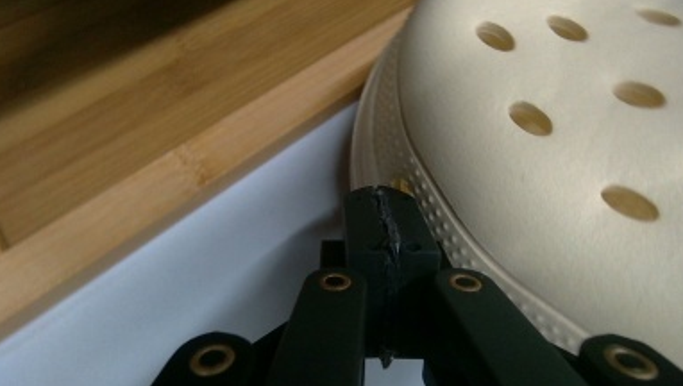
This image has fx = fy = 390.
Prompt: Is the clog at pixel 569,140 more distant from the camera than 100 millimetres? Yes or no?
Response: no

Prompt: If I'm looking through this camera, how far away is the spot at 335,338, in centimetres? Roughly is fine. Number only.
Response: 6

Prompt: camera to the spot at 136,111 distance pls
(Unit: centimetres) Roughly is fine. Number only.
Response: 15

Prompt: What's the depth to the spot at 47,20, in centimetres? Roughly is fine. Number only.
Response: 17

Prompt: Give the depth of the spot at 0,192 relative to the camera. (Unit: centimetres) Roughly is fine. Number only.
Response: 13

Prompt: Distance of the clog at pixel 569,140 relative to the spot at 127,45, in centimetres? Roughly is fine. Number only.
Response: 17

